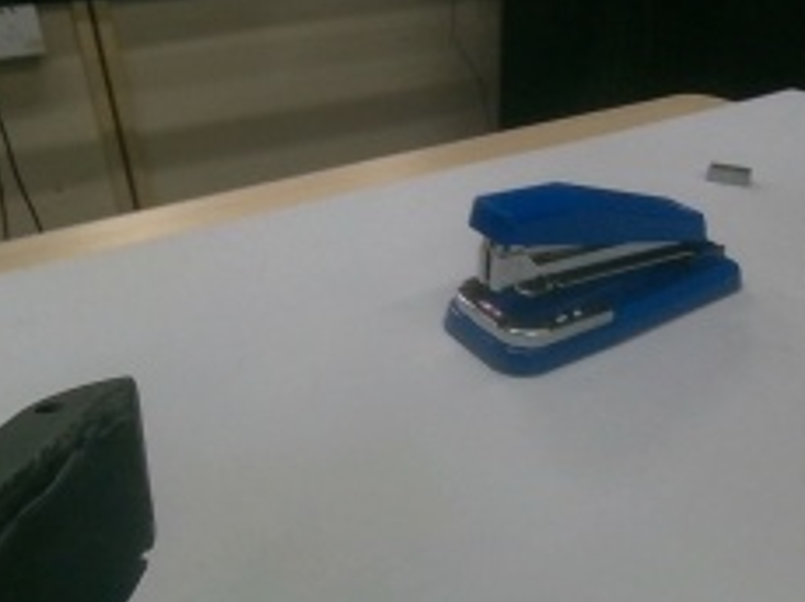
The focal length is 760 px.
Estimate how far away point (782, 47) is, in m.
1.023
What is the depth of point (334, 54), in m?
1.568
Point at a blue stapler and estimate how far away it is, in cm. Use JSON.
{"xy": [600, 260], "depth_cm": 30.9}
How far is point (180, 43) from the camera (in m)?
1.394
